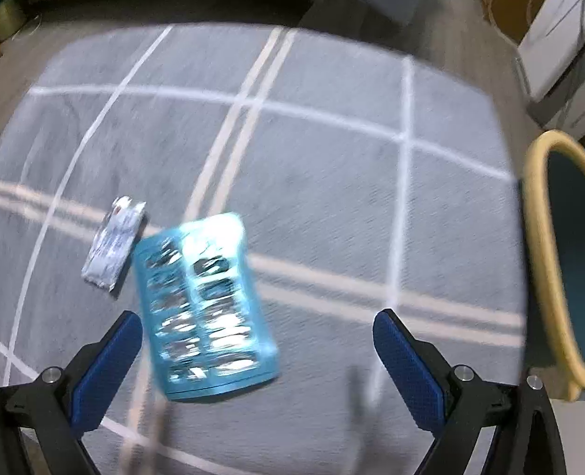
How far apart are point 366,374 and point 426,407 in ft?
0.28

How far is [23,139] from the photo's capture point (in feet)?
0.57

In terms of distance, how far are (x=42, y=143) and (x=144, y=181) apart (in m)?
0.13

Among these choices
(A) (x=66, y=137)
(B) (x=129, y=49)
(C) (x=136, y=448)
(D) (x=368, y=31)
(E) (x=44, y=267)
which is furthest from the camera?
(D) (x=368, y=31)

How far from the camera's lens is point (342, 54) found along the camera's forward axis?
225mm

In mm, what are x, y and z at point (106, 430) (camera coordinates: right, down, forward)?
(-110, 120, 119)

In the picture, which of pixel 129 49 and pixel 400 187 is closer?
pixel 400 187

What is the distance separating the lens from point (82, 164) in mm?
174

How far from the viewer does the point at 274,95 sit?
20.4cm

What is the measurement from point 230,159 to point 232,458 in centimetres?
18.8

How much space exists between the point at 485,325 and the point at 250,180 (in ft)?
0.62

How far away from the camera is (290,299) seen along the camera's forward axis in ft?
0.52

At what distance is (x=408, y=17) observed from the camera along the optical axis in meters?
0.38

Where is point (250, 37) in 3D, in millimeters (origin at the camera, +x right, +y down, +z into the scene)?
(-34, -191, 225)

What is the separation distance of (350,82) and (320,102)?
0.04 meters

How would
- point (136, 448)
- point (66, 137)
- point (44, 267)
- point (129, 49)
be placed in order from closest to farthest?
1. point (136, 448)
2. point (44, 267)
3. point (66, 137)
4. point (129, 49)

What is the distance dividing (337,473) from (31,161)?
0.34 meters

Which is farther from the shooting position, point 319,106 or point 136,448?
point 319,106

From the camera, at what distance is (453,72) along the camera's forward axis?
589 mm

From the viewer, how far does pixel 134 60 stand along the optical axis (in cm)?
21.1

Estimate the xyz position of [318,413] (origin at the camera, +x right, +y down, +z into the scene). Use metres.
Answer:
(0.017, 0.098, 0.139)

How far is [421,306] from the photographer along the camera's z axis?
0.531 feet

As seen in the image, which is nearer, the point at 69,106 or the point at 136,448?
the point at 136,448
